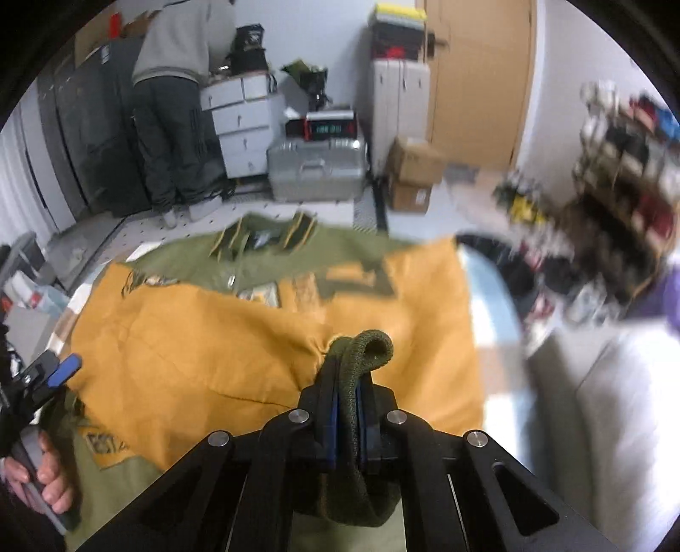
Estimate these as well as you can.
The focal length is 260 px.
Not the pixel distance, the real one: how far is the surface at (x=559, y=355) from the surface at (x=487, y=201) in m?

1.343

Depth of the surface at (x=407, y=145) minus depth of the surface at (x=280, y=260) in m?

0.679

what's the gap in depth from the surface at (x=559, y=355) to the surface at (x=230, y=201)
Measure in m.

1.138

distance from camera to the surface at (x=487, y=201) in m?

1.247

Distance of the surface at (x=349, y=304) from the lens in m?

0.242

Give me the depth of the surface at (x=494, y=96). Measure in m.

1.124

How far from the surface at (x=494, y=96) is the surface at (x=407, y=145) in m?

0.944

